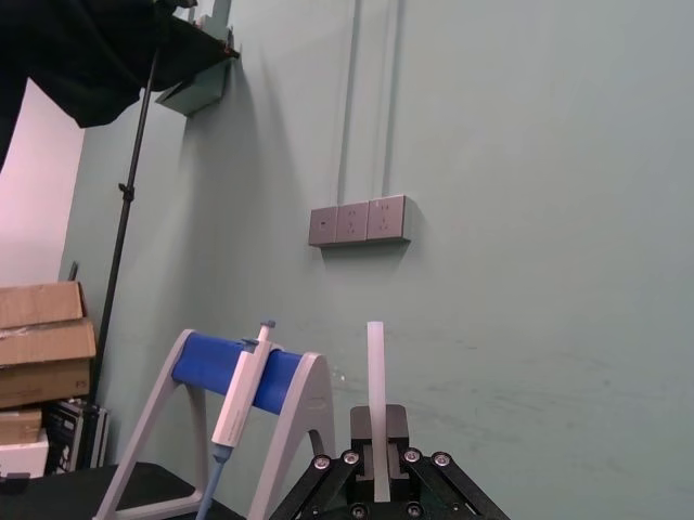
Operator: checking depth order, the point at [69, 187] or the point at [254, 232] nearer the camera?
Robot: The point at [254, 232].
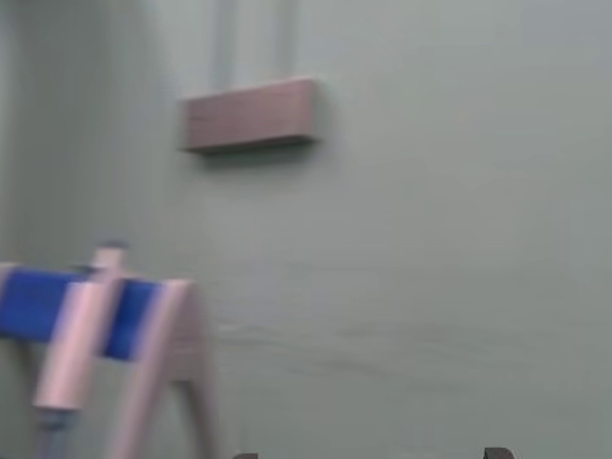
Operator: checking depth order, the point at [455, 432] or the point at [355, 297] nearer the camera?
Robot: The point at [455, 432].
